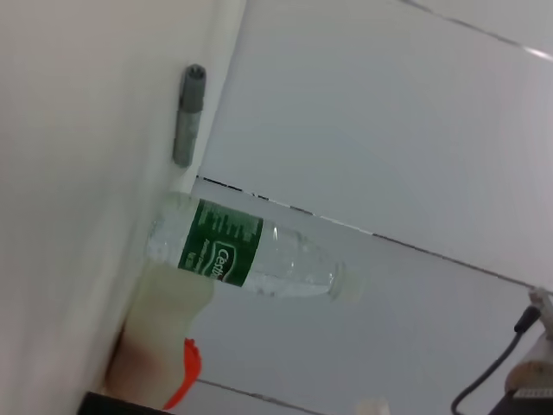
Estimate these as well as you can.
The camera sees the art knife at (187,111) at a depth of 31.5 cm.
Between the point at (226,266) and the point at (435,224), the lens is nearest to the point at (226,266).
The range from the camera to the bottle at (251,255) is 40.0 cm.
